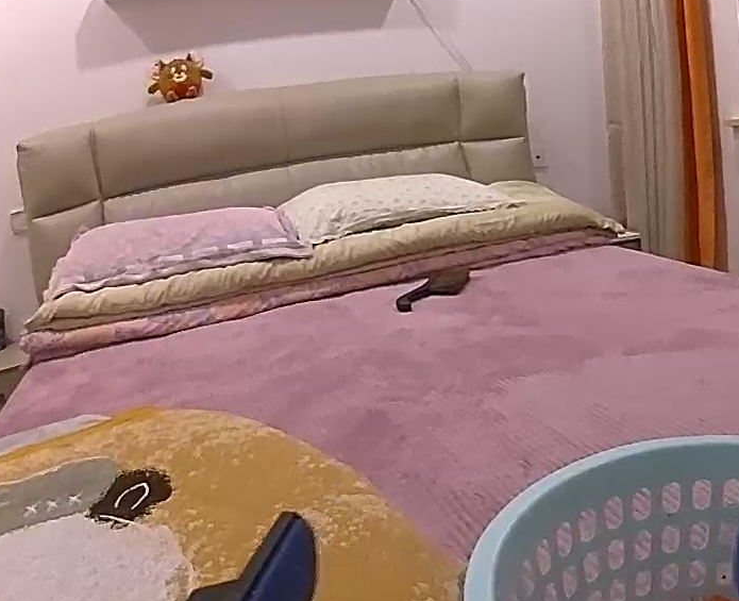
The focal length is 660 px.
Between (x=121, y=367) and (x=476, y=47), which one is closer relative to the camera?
(x=121, y=367)

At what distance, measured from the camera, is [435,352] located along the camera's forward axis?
1156mm

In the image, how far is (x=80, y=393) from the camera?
1.247m

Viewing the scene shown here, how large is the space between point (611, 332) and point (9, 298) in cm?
213.4

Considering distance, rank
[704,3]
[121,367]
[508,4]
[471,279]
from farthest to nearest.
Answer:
[508,4] > [704,3] > [471,279] > [121,367]

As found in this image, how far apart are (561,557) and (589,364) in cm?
69.0

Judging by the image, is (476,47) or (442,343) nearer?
(442,343)

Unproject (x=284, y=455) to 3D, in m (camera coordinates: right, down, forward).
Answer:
(-0.054, 0.092, 0.389)

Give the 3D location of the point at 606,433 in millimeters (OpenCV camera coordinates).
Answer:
(286, 162, 750)

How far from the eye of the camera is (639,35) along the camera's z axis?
2260 mm

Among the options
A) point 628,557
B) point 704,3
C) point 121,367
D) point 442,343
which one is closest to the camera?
point 628,557

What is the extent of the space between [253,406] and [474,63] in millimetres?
1981

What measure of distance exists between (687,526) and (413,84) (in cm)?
219.4

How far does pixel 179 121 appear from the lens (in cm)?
213.9

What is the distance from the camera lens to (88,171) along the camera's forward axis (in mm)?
2071

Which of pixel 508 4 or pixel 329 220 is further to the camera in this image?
pixel 508 4

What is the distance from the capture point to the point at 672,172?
7.329ft

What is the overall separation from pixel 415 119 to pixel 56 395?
1601mm

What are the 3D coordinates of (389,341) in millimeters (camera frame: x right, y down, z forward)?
(39, 79, 1261)

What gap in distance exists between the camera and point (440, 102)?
2.373 metres

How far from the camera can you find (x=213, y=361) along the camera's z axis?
131.5cm

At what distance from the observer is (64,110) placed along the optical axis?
2167 millimetres

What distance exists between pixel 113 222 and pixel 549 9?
1938 mm
